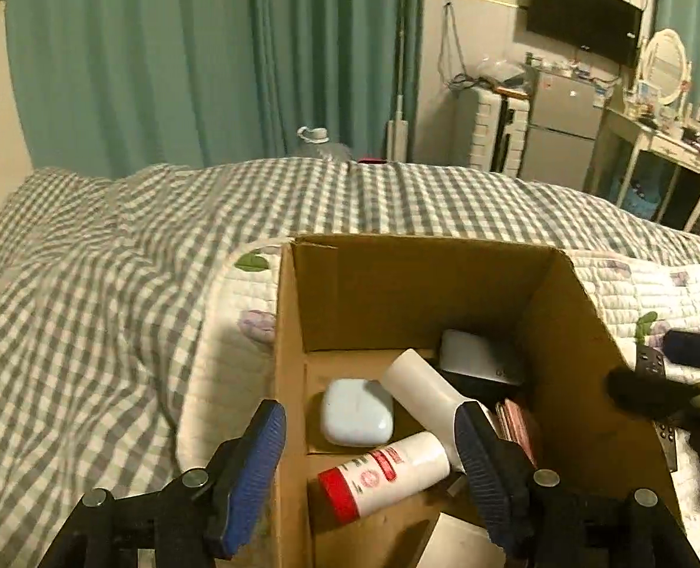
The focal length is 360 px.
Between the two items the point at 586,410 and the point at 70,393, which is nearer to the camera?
the point at 586,410

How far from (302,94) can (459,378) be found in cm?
212.3

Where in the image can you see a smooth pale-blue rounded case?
(355, 411)

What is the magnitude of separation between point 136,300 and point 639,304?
491 mm

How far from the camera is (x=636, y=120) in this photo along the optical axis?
1350 millimetres

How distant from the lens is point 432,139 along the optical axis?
201.4 cm

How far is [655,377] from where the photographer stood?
0.09 metres

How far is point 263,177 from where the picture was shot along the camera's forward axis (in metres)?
0.46

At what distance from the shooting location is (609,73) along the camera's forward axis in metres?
1.47

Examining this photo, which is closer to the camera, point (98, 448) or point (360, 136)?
point (98, 448)

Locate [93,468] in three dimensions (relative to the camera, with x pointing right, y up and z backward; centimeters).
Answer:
(-15.0, -10.1, -14.9)

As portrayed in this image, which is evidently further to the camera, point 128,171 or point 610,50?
point 610,50

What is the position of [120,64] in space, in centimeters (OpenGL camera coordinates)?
(-70.0, 68.5, -78.5)

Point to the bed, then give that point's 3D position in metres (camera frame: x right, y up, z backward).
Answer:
(88, 296), at (-0.223, -0.005, -0.249)

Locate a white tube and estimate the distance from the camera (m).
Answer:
(423, 390), 0.217 m

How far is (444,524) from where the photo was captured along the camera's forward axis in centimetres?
16.7

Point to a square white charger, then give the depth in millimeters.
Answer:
(456,561), 151 millimeters

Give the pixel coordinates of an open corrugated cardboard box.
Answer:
(606,385)

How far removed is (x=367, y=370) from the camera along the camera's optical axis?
0.874 feet

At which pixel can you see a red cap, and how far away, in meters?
(340, 495), 0.173 meters

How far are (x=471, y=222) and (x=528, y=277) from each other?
0.490 ft

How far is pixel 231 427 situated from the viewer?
0.21m

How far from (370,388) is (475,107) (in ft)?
5.45
